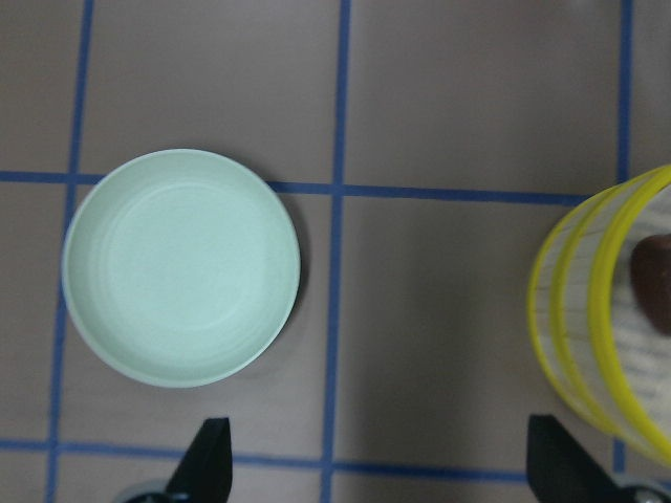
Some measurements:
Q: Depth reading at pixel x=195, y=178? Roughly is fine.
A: about 43 cm
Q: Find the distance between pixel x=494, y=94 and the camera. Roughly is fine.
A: about 43 cm
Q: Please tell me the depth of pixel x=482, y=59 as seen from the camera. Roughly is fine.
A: about 43 cm
